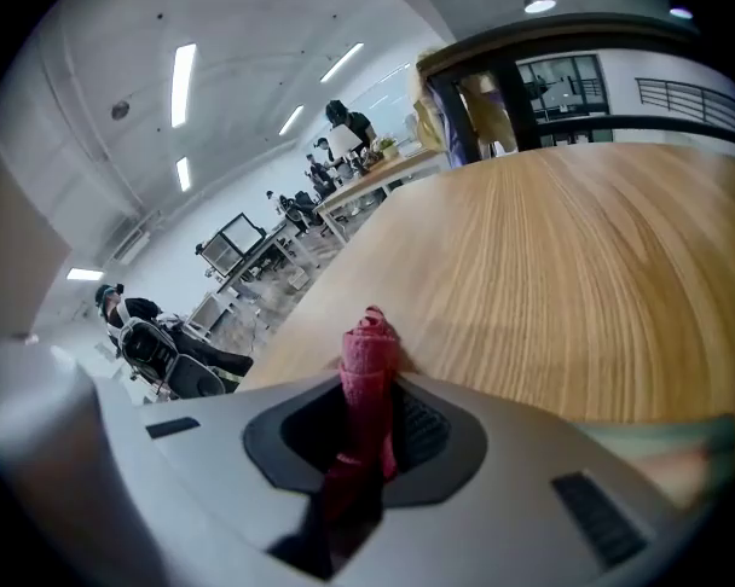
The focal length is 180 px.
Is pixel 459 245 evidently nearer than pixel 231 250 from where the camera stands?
Yes

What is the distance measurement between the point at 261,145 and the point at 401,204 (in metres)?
6.119

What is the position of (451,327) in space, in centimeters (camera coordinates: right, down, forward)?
(5.8, 2.5, 11.9)

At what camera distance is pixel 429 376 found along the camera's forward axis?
4.17 inches

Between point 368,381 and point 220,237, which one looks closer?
point 368,381

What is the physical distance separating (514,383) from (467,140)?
539 mm

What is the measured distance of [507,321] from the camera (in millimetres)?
98

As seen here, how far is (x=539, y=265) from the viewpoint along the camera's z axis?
10.4 centimetres

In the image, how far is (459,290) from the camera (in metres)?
0.134

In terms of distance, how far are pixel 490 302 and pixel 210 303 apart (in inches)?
198.27

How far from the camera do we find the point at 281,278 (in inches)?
128.41

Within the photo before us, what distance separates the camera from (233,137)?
3.040 metres

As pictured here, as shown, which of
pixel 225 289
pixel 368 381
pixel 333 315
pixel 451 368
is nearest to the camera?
pixel 368 381

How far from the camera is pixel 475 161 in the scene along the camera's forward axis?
362 millimetres

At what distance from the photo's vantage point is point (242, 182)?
3.864 meters

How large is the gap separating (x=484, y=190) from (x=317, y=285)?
0.289 m

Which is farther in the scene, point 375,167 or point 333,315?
point 375,167

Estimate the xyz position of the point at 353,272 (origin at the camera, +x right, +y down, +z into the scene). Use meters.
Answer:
(-0.019, -0.029, 0.247)

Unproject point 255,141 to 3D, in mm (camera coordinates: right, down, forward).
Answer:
(-3184, -4179, 3606)

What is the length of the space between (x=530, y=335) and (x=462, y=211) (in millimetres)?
177

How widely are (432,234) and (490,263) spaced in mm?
90

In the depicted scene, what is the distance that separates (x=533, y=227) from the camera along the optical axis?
124 millimetres

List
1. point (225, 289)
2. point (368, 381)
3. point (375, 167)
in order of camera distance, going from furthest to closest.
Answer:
1. point (225, 289)
2. point (375, 167)
3. point (368, 381)
